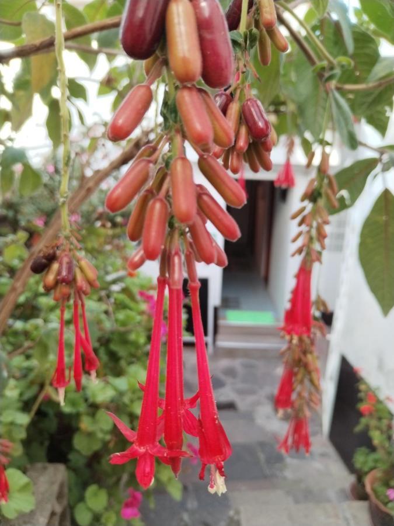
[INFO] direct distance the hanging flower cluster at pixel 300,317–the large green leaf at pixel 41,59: 32.6 cm.
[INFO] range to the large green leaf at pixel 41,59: 56.7 cm.
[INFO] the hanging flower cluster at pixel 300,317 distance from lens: 61.5 cm.
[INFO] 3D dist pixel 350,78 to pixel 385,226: 14.4 cm.
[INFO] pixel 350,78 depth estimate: 62.2 cm.
